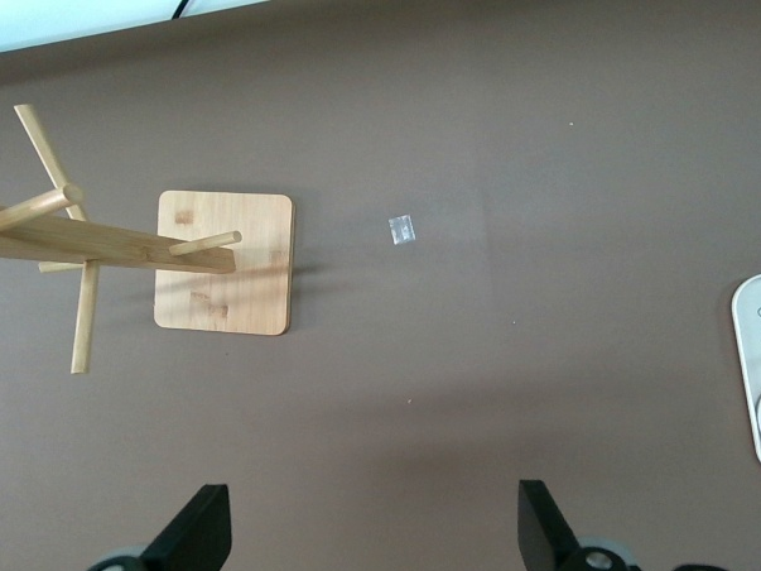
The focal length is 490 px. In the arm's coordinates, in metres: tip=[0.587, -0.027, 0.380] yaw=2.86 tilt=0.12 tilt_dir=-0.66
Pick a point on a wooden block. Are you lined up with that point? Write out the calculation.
Wooden block: at (245, 300)
Going straight down, the gripper lands at: (437, 347)
Offset right in the image ≈ -0.220 m
Offset up in the image ≈ 0.057 m
Image right, in the arm's axes = (cos(yaw), sin(yaw)) = (cos(2.86), sin(2.86)) = (-0.961, 0.278)
Image up, in the arm's axes = (-sin(yaw), cos(yaw)) = (-0.278, -0.961)
Move = offset right × image right + offset up × image up = -0.220 × (-0.961, 0.278) + 0.057 × (-0.278, -0.961) = (0.196, -0.116) m
Goal = tip + move = (0.587, -0.027) + (0.196, -0.116) = (0.783, -0.143) m
Distance to move = √(0.196² + (-0.116)²) = 0.228 m
Lined up (within 0.02 m)? 0.228 ≥ 0.02, so no
